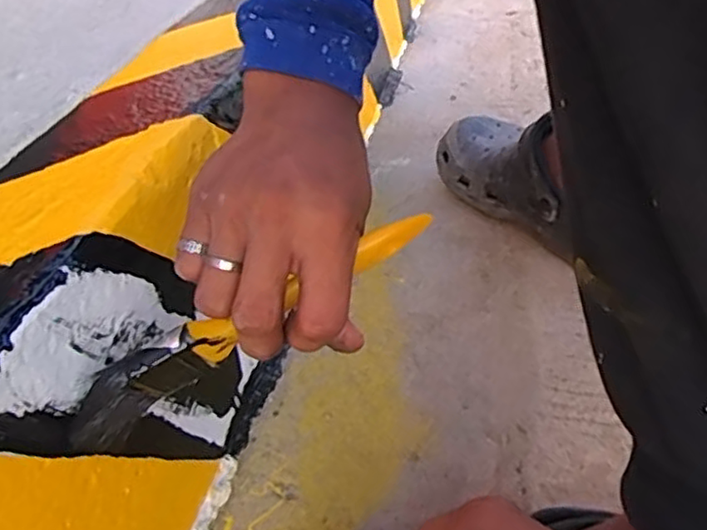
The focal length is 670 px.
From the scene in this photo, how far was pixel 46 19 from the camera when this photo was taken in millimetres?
613

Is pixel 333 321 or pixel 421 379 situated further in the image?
pixel 421 379

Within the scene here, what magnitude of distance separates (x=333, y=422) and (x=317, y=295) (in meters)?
0.226

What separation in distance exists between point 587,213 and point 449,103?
737mm

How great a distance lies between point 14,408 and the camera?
0.271m

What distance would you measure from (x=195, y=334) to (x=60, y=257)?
7.5 centimetres

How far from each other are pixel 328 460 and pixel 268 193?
0.240 metres

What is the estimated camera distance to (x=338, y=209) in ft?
0.935

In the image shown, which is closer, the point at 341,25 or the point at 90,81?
the point at 341,25

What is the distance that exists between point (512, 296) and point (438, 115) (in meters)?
0.383

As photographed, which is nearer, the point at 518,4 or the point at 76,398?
the point at 76,398

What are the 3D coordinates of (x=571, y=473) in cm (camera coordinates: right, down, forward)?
(13.5, 12.9, 41.3)

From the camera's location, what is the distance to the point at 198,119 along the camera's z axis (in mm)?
429

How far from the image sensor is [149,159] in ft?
1.258

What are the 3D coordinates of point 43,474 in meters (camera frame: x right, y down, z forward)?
(-0.133, 0.090, 0.285)

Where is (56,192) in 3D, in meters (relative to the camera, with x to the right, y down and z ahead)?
(-0.156, -0.038, 0.350)

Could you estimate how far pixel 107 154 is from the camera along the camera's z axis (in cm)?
38.2

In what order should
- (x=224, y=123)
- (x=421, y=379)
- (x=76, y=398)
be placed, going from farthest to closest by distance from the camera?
(x=421, y=379), (x=224, y=123), (x=76, y=398)

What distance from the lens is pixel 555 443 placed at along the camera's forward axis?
1.414 feet

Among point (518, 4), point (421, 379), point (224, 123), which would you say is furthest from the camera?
point (518, 4)

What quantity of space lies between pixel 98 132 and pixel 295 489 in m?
0.261

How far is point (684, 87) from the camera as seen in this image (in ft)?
0.422

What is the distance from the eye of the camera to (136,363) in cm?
30.0
